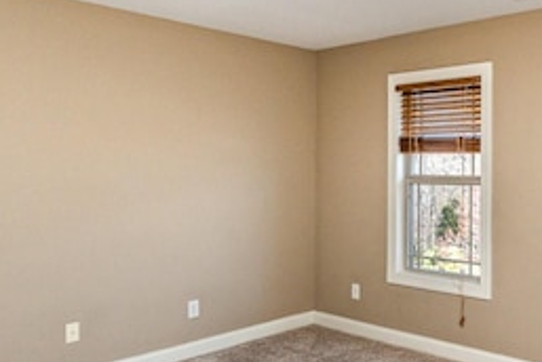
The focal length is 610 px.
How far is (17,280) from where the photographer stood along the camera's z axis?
411cm

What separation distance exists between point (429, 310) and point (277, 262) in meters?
1.38

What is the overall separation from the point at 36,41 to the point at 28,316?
65.6 inches

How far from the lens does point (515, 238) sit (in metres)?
3.92

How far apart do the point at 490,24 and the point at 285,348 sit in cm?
287

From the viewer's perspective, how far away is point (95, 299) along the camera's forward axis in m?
4.40

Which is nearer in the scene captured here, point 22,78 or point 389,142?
point 22,78

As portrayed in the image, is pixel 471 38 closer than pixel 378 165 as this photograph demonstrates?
Yes

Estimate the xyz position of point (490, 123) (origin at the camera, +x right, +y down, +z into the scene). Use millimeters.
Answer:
(1532, -406, 4056)

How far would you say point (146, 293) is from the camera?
4.60m

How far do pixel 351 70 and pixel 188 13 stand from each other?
4.64ft

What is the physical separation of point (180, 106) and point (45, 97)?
891mm

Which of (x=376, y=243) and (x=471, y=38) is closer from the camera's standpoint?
(x=471, y=38)

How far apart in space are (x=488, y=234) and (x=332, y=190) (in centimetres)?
162

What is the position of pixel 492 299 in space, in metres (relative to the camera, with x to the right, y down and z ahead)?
(1.55, 0.84, 4.07)

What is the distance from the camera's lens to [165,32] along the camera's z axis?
464cm

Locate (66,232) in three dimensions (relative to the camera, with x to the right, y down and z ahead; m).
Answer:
(-1.22, 0.32, 4.28)

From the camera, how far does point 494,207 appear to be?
13.2 ft

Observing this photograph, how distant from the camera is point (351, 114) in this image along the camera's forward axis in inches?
203

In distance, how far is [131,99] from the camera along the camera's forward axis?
14.8 ft

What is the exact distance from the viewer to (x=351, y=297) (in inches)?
204
